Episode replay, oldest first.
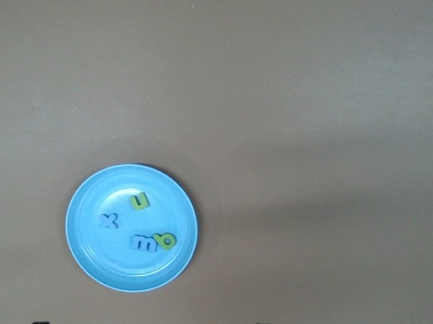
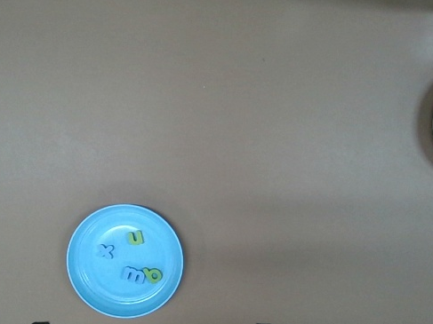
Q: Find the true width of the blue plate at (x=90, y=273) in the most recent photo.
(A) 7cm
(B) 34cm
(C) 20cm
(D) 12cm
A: C
